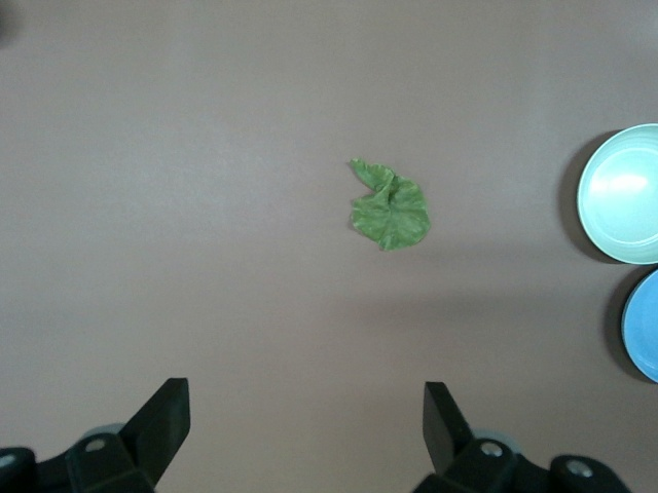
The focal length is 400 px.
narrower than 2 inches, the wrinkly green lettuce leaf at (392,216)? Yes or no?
no
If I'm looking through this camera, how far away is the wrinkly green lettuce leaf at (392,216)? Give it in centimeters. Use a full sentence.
Along the camera's viewing axis, the wrinkly green lettuce leaf at (392,216) is 58 centimeters out.
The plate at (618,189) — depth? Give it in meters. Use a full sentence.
Looking through the camera, the plate at (618,189) is about 0.57 meters away.
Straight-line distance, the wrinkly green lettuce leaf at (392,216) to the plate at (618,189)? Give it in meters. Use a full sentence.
As the crow flies, the wrinkly green lettuce leaf at (392,216) to the plate at (618,189) is 0.33 meters.
